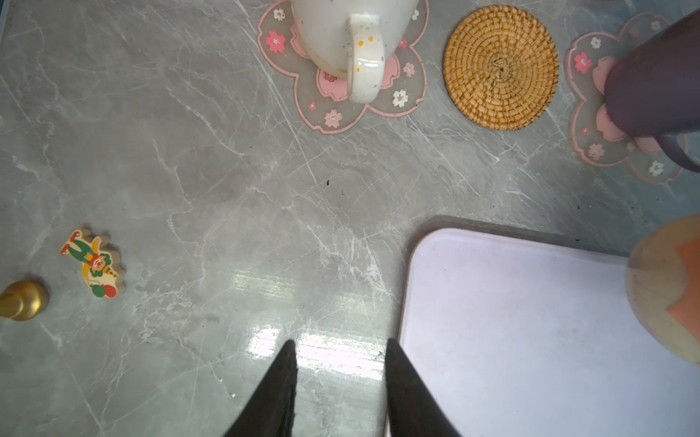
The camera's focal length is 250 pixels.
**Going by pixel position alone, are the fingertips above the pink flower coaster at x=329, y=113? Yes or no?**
No.

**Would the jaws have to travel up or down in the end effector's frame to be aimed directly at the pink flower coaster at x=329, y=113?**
It's up in the gripper's frame.

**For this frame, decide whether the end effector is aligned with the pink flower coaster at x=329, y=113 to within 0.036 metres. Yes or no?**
No.

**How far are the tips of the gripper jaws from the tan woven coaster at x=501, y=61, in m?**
About 0.266 metres straight-line.

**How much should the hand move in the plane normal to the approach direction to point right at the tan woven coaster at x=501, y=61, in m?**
Move the gripper 0.146 metres right and 0.104 metres up.

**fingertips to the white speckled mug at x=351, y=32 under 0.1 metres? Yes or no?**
No.

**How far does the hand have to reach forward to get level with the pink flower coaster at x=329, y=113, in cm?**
It's 16.8 centimetres.

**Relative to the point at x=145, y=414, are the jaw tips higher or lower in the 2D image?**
In the 2D image, the jaw tips appear higher than the point at x=145, y=414.

